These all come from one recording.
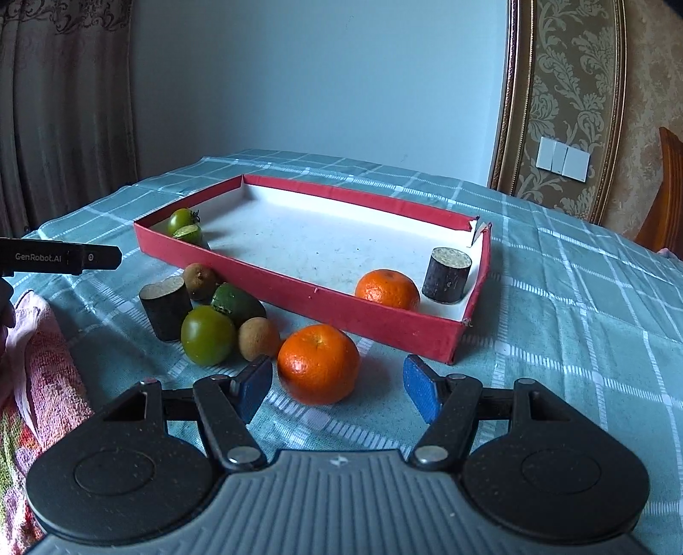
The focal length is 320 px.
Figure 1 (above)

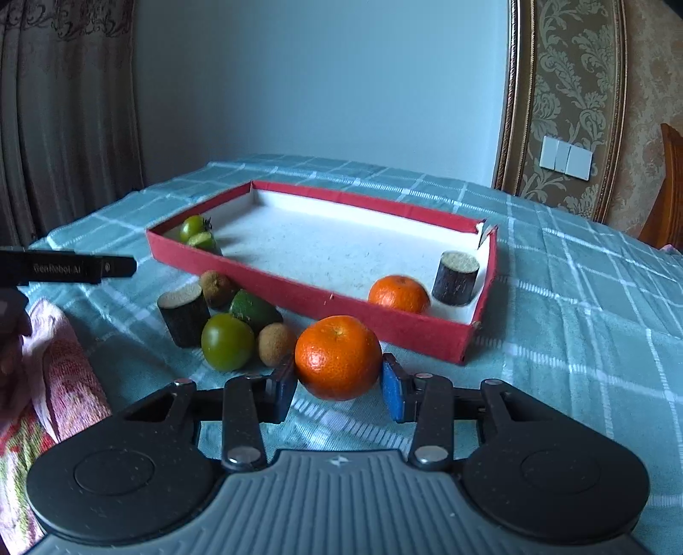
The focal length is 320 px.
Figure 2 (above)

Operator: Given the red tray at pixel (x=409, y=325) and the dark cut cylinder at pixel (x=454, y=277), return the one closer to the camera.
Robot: the red tray
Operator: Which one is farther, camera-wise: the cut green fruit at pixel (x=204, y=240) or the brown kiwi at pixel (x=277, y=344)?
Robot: the cut green fruit
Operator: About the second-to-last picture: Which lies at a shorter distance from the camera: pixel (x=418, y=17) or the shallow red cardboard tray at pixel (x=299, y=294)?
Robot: the shallow red cardboard tray at pixel (x=299, y=294)
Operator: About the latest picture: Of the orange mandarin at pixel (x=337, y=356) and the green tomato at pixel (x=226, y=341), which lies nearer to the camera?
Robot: the orange mandarin
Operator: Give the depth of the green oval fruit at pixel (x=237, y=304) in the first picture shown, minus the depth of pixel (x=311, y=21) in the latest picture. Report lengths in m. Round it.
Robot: -0.48 meters
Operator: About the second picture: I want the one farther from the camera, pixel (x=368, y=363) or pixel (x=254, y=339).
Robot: pixel (x=254, y=339)
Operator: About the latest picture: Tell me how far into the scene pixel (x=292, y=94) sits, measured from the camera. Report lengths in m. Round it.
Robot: about 0.81 meters
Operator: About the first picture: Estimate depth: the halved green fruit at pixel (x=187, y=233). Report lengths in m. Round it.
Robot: about 0.26 meters
